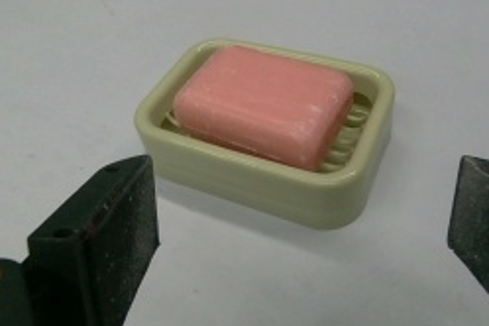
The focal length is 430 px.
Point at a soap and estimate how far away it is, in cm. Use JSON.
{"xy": [266, 105], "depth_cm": 19.7}
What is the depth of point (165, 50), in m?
0.308
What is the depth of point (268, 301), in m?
0.186
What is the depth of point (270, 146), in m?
0.192
